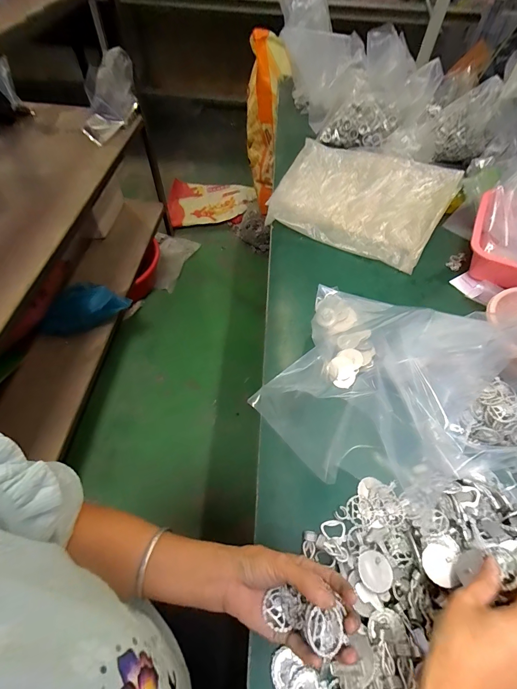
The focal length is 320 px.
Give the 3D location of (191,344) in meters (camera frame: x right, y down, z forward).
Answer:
(-0.277, 0.001, 1.318)

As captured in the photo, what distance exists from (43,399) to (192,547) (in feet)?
3.07

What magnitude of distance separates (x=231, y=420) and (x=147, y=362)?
0.41 meters

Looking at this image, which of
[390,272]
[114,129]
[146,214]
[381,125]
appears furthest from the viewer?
[146,214]

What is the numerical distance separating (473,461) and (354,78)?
3.291 feet

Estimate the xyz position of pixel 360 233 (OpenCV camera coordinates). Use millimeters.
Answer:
(212, -232, 667)

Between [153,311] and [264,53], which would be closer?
[264,53]

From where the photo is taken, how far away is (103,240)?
1320 millimetres

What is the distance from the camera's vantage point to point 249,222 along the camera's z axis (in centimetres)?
156.4

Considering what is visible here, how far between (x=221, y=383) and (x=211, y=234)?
2.834 ft

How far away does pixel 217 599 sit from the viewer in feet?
1.02

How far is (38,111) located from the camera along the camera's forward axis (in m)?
1.09

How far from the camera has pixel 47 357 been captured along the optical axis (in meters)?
1.04

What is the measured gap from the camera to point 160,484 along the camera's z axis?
104.0 cm

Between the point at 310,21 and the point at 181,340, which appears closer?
the point at 310,21

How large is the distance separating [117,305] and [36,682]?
1008 mm

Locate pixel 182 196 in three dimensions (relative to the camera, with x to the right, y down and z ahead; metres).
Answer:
(-0.434, -0.846, 1.825)

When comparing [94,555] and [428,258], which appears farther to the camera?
[428,258]

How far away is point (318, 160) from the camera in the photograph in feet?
2.33

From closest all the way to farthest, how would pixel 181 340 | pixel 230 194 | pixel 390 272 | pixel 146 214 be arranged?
pixel 390 272, pixel 181 340, pixel 146 214, pixel 230 194

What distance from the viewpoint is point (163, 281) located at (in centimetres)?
148.5

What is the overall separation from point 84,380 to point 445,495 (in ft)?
3.49

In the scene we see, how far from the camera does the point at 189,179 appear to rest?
182.7 cm
